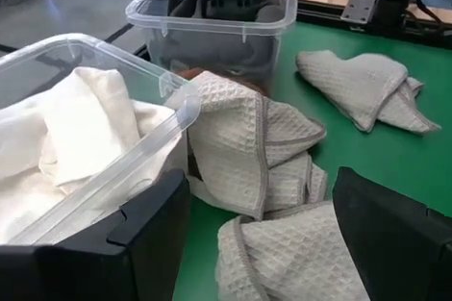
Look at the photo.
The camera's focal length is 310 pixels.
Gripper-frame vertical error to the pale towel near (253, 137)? 32 mm down
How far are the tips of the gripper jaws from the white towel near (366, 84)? about 379 mm
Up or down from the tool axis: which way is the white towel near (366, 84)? down
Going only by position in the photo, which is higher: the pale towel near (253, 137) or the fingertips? the pale towel near (253, 137)
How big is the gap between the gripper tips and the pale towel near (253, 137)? about 133 mm
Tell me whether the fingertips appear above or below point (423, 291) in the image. above
